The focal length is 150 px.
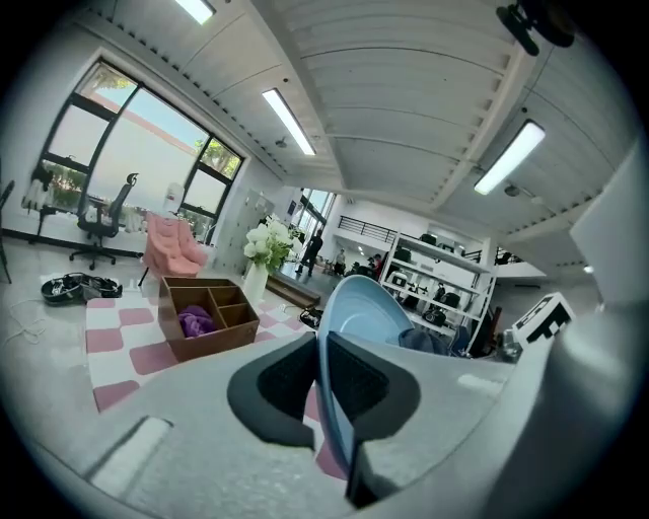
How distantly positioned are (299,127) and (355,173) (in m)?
1.563

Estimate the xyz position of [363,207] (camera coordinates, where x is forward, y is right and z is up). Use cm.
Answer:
(465.2, 136.6, 160.4)

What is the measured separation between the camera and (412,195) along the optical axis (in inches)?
108.12

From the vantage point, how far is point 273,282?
3.317 metres

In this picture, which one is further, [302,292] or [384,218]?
[384,218]

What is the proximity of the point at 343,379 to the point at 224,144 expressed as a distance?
3.888 meters

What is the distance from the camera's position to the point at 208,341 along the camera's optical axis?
22.9 centimetres

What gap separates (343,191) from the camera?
10.849 feet

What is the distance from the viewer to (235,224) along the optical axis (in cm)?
272.2

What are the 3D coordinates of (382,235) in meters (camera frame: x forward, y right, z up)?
(4.336, 1.844, 0.651)

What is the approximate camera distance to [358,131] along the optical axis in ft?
5.803

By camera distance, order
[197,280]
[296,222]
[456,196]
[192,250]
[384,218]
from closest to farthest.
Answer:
[197,280]
[192,250]
[456,196]
[384,218]
[296,222]

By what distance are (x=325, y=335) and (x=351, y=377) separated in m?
0.034

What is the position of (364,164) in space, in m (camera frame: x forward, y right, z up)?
(2.471, 0.795, 1.682)

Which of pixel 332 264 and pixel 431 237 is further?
pixel 332 264

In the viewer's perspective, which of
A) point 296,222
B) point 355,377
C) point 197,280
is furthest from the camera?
point 296,222

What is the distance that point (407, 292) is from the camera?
2.234 metres

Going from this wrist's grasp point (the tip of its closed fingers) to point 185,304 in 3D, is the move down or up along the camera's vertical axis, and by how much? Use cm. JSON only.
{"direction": "down", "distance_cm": 4.9}

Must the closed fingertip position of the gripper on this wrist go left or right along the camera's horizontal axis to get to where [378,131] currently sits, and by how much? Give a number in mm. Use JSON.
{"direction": "right", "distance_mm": 769}

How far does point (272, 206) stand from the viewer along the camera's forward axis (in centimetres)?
342.3

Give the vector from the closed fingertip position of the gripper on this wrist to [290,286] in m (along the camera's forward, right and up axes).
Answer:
(3.144, -0.657, -0.571)

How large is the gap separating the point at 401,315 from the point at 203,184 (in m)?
3.613

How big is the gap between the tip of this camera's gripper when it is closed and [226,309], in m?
0.316

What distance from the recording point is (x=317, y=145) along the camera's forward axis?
7.788ft

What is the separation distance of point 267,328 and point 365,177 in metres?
3.232

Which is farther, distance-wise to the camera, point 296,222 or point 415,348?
point 296,222

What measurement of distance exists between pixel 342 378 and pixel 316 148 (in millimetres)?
3176
